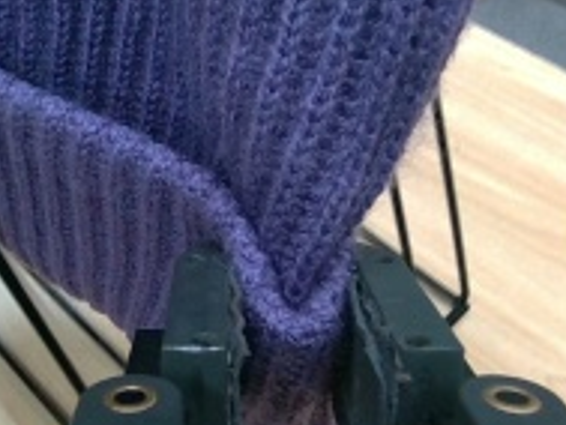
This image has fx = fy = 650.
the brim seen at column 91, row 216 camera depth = 120 millimetres
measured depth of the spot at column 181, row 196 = 99 millimetres
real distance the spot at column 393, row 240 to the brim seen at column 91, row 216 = 208 millimetres
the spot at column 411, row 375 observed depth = 69 millimetres
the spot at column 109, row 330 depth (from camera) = 265 millimetres
